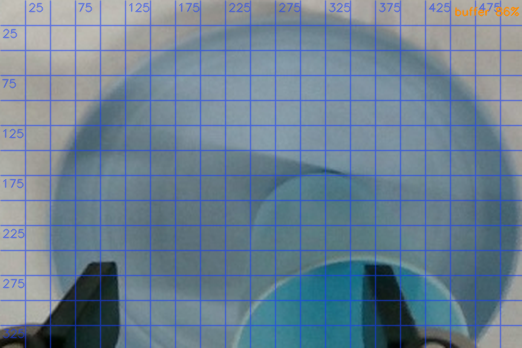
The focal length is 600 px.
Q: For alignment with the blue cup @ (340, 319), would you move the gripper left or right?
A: right
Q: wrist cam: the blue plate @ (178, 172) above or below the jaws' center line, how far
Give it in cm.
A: 1.8 up
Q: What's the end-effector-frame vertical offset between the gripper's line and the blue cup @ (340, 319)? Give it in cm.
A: 3.2 down
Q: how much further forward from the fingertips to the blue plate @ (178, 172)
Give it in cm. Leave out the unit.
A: 9.1
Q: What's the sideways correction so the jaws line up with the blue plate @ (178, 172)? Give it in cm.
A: 3.1 to the left
